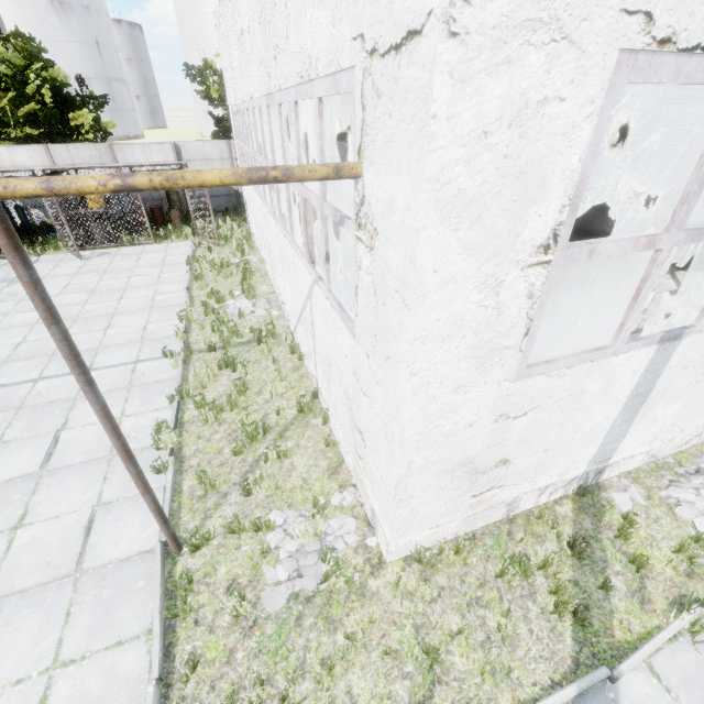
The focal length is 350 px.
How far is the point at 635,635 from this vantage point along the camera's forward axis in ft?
13.0

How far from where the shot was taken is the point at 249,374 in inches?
314

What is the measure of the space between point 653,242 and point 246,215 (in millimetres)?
18576

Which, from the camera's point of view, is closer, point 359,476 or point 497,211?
point 497,211

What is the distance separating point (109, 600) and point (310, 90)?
648cm

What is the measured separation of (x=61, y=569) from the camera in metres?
4.55

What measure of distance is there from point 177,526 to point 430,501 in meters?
3.64

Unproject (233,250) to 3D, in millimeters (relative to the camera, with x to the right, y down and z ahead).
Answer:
(-4808, -4137, 14312)

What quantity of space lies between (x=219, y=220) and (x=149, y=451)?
15579 mm

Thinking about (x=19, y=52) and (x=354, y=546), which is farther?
(x=19, y=52)

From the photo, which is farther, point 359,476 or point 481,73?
point 359,476

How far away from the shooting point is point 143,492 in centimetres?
398

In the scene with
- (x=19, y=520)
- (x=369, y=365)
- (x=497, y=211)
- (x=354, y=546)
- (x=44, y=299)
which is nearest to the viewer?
(x=497, y=211)

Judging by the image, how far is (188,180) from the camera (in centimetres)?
256

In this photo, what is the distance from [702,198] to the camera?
12.5 m

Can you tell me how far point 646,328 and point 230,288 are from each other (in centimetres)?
1236

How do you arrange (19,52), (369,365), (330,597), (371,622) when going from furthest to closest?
(19,52) → (330,597) → (371,622) → (369,365)

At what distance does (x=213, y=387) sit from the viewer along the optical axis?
763 cm

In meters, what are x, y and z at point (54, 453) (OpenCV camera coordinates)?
(-5.22, 1.78, 6.17)

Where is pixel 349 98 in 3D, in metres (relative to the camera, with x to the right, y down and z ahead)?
(-0.14, -12.49, 17.34)

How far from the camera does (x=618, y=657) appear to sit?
3.82 meters

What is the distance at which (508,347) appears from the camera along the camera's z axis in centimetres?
313

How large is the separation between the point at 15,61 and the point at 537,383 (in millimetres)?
27158
